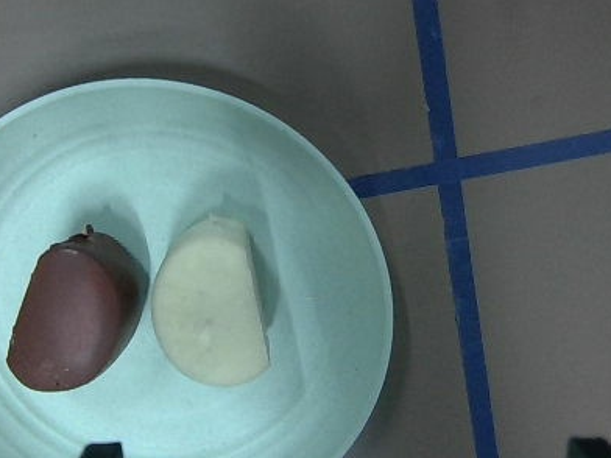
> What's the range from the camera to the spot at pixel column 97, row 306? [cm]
27.4
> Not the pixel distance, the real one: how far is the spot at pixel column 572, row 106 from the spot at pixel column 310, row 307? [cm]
13.9
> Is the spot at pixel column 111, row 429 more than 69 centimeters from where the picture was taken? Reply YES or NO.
NO
